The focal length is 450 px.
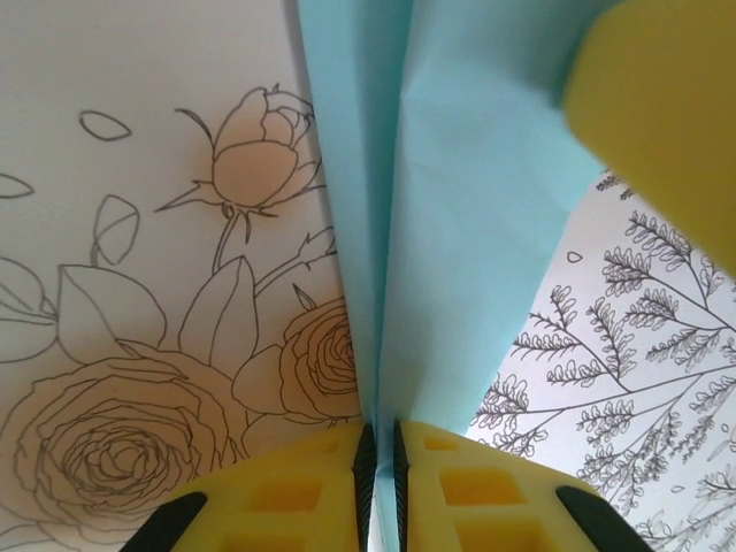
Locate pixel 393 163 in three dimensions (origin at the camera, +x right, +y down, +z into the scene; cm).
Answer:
(0.4, -1.9, 7.5)

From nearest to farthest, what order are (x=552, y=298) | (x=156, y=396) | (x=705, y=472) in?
(x=156, y=396)
(x=552, y=298)
(x=705, y=472)

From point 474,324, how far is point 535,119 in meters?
0.04

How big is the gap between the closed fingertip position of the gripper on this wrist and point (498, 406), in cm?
2.9

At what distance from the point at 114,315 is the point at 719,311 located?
0.14m

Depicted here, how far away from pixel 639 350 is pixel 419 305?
0.07 meters

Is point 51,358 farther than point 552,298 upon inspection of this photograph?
No

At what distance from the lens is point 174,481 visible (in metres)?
0.08

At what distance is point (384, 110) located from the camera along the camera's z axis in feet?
0.23

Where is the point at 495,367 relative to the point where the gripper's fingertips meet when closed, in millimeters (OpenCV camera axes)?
(25, -15, 4)

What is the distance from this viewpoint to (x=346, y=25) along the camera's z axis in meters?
0.07

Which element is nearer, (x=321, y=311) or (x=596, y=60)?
(x=596, y=60)

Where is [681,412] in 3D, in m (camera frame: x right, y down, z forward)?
(0.089, 0.039, 0.128)

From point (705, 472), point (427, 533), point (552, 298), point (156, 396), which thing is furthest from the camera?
point (705, 472)

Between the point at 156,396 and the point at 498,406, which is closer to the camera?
the point at 156,396

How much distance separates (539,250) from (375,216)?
37mm

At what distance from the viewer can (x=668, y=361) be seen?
0.388 ft

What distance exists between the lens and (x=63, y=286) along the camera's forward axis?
0.07 m

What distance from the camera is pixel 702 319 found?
117 millimetres

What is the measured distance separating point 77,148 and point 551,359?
0.10 meters

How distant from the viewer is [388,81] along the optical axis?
70 millimetres

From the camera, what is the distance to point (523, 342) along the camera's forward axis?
99 millimetres

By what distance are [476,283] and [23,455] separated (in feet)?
0.27

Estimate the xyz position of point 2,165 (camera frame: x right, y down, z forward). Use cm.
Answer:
(-4.9, -1.5, 5.9)

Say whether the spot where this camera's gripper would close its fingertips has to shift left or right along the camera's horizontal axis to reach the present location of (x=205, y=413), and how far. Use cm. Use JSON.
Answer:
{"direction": "left", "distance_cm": 3.1}

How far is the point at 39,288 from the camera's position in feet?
0.21

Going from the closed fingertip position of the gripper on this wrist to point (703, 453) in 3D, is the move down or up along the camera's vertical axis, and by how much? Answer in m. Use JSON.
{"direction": "down", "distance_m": 0.021}
